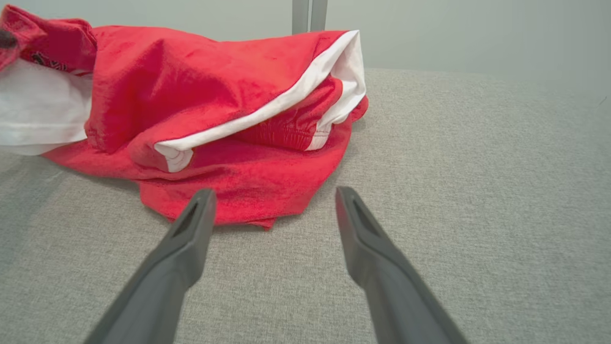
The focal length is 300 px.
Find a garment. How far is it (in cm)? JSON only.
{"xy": [183, 112], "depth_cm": 22.3}
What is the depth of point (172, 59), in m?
0.215
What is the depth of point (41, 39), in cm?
23.0
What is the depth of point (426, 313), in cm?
6.3
